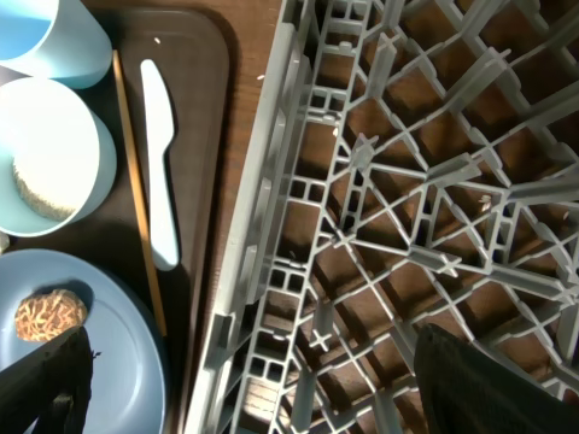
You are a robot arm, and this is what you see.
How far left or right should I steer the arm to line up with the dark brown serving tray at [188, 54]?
left: 5.6 cm

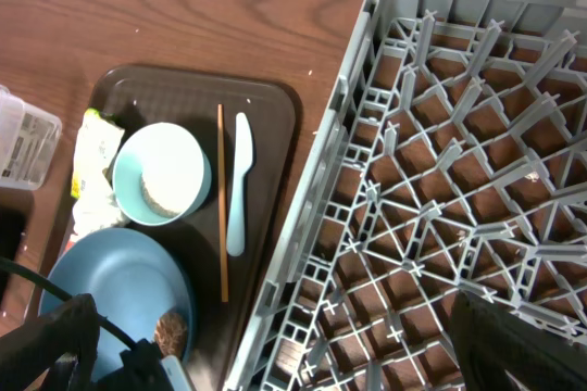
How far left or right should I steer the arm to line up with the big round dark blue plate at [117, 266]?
left: 19.9 cm

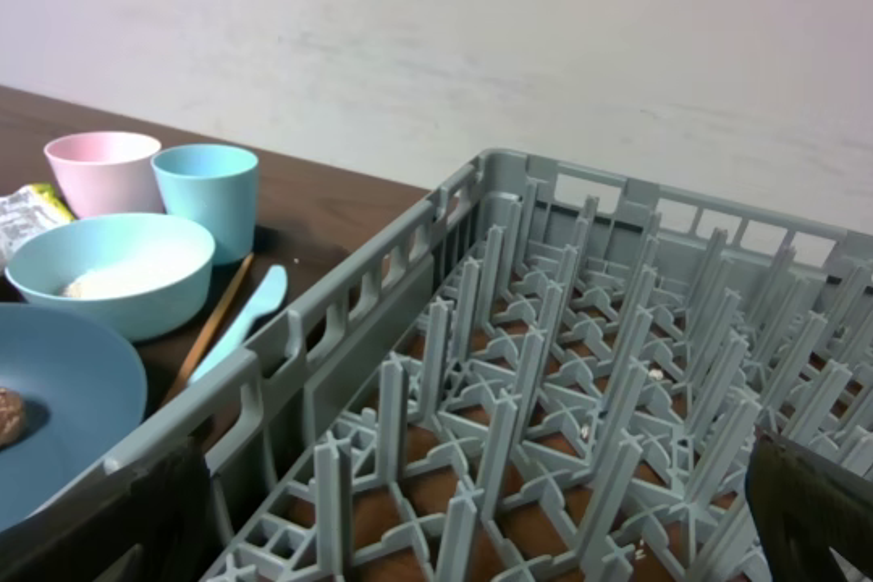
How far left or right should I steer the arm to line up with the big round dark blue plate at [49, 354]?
left: 24.7 cm

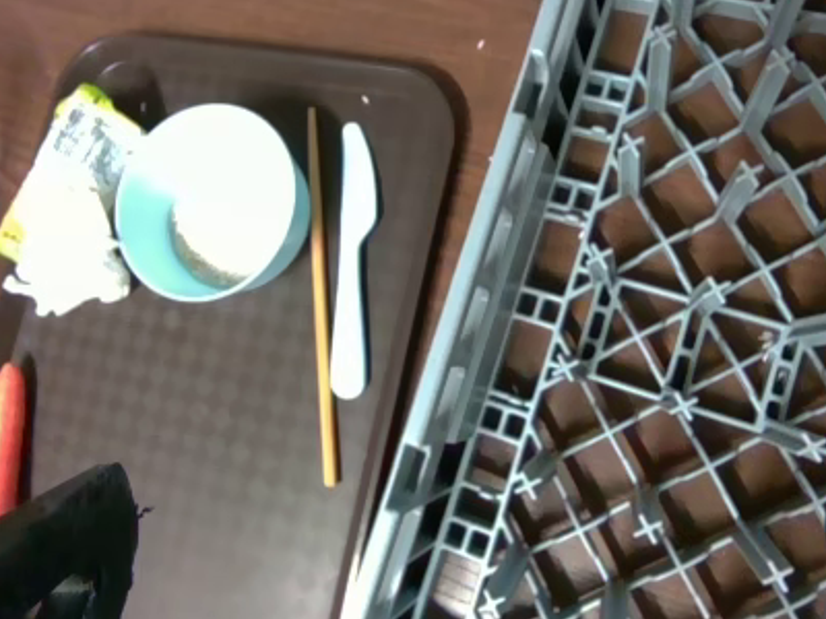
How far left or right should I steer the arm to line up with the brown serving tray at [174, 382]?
left: 20.5 cm

